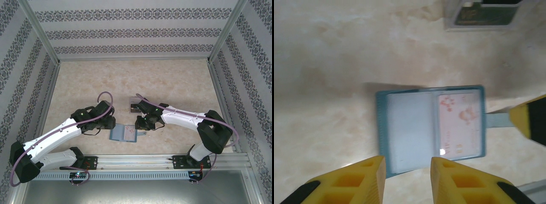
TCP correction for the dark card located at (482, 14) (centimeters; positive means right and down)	(9.5, -8.1)
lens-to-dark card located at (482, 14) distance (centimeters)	21.4
